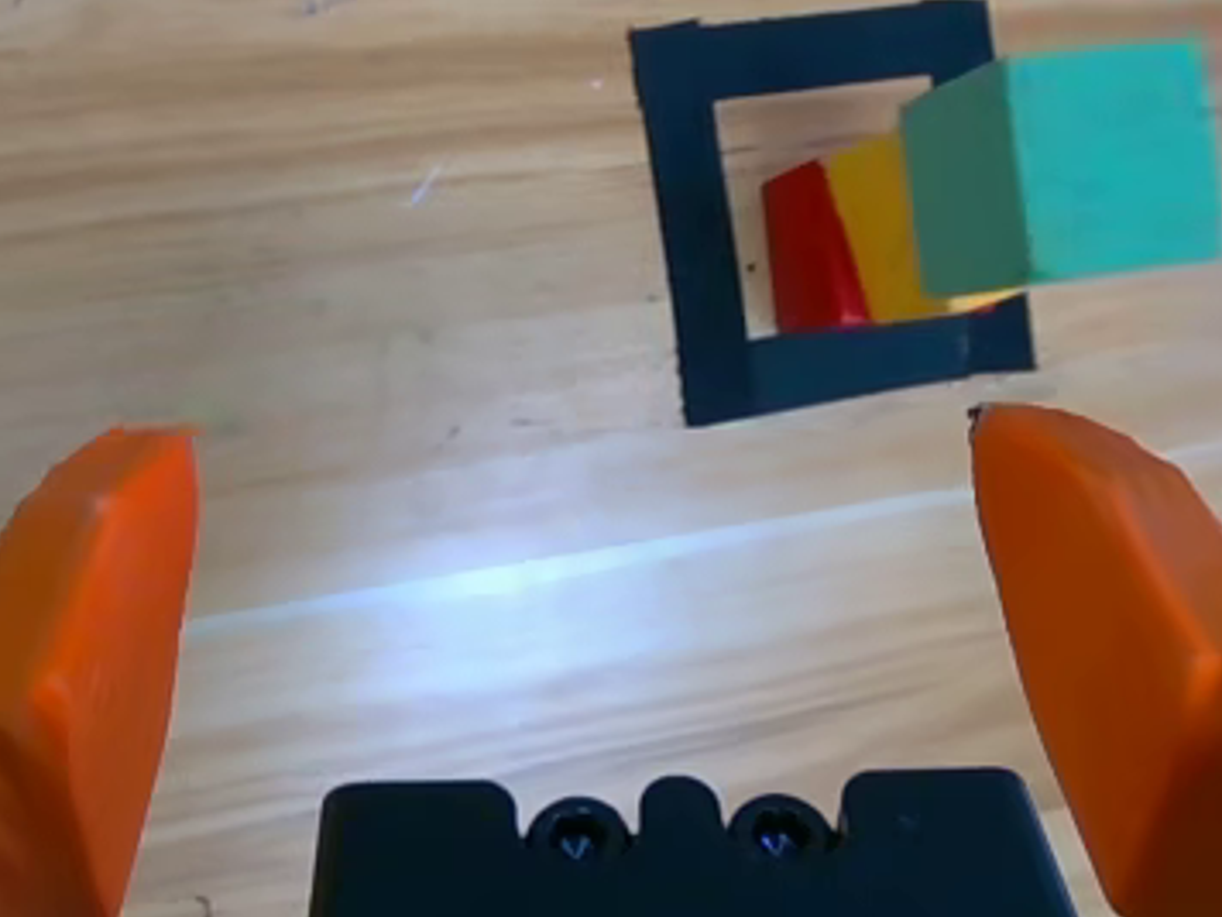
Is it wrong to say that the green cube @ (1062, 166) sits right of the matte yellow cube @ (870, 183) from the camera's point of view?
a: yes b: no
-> b
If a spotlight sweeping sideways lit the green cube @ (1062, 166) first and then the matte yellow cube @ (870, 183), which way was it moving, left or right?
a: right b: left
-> b
